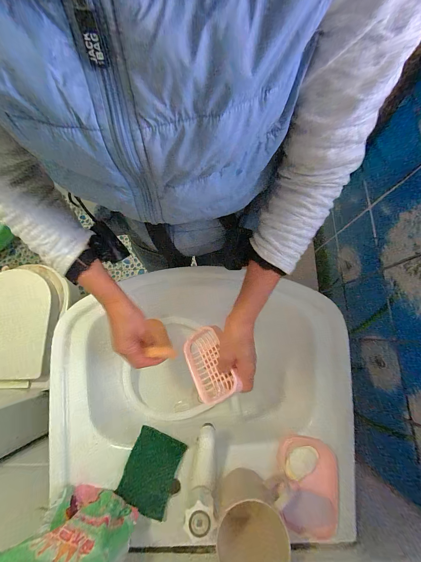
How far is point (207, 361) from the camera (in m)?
0.40
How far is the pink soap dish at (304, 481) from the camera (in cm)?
37.6
